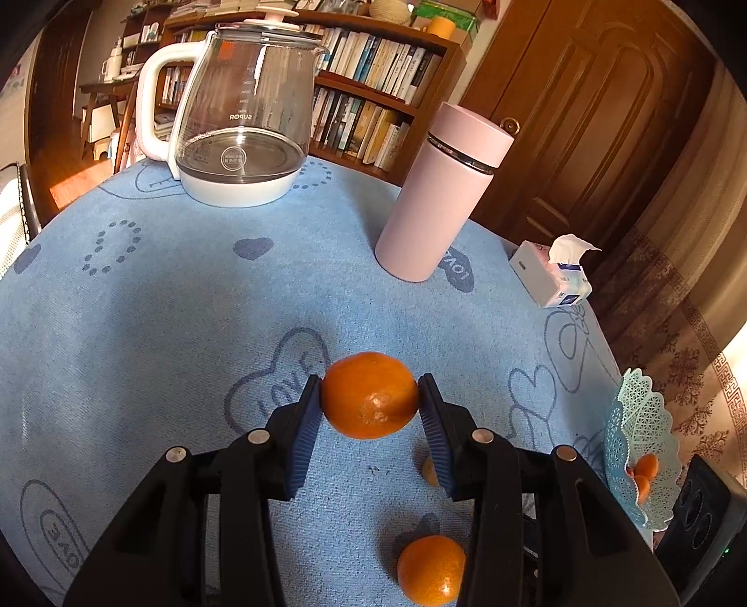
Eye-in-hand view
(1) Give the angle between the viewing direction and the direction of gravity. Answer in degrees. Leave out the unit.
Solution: 46
